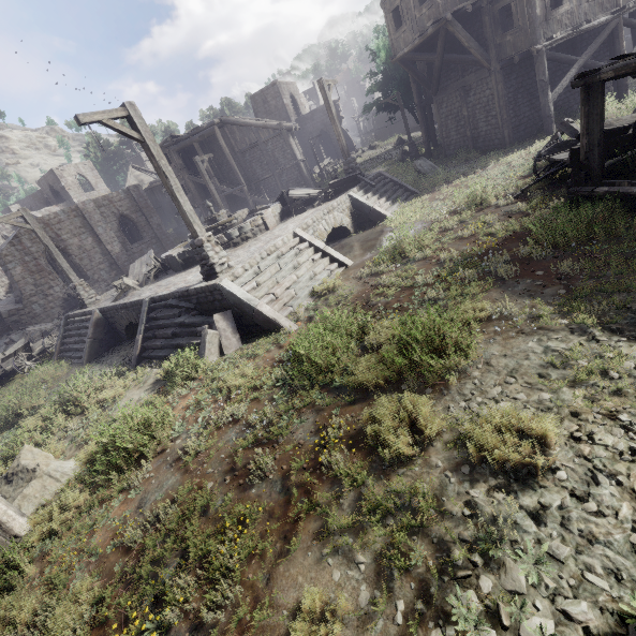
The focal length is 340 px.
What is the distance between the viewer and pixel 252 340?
9.08m

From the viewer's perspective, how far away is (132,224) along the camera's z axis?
3640cm

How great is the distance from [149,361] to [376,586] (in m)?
9.50

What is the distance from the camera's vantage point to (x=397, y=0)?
17.5m

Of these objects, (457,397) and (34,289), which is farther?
(34,289)

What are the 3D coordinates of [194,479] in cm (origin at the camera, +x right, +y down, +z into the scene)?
(-184, 241, 523)

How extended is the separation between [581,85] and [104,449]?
12410 mm

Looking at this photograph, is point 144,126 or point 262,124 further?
point 262,124

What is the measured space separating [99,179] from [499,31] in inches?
2284

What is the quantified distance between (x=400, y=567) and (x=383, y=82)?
3923cm

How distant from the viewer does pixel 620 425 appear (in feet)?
11.3

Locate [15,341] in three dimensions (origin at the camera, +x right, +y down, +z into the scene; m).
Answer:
(-21.51, 1.64, 24.79)

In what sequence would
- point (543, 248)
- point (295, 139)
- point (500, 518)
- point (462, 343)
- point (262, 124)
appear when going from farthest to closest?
point (295, 139)
point (262, 124)
point (543, 248)
point (462, 343)
point (500, 518)

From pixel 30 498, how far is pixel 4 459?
2.71m

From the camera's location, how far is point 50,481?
6.61 meters

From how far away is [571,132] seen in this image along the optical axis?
37.5 ft

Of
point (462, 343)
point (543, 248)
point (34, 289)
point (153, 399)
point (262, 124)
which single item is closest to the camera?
point (462, 343)

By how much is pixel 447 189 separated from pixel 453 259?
817cm

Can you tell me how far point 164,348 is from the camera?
34.0 ft

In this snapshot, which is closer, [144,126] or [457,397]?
[457,397]

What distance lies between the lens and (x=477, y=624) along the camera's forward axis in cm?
261

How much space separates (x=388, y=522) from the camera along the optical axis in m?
3.55

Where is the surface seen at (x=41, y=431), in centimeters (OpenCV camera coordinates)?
(-740, 303, 938)
